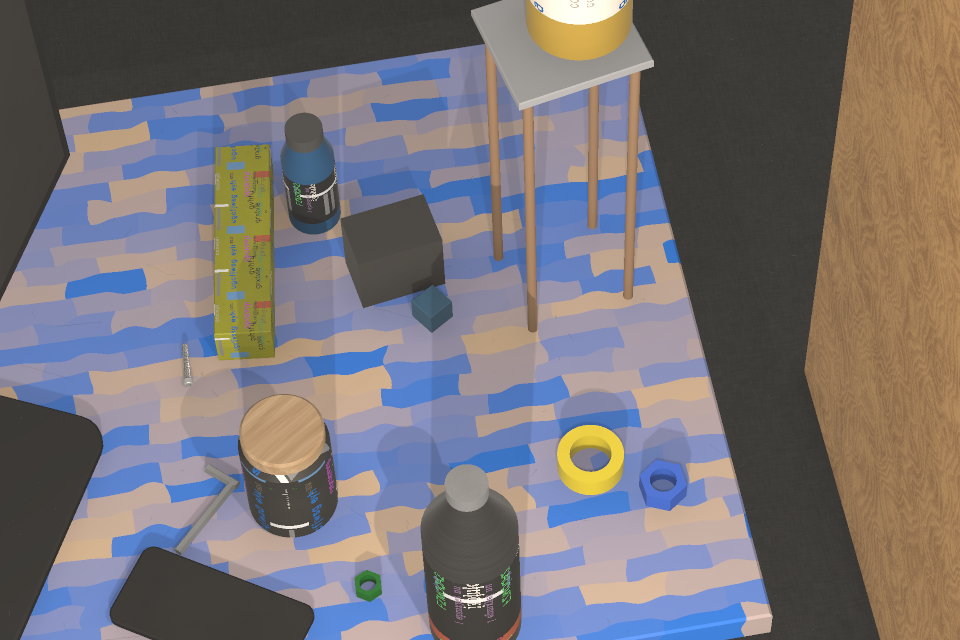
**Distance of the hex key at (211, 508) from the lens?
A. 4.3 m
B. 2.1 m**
B. 2.1 m

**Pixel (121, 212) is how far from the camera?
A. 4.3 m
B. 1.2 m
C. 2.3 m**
C. 2.3 m

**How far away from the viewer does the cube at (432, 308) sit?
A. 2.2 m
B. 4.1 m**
A. 2.2 m

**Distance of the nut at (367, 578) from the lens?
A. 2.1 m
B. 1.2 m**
A. 2.1 m

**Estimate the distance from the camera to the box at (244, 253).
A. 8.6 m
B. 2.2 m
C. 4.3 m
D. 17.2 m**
B. 2.2 m

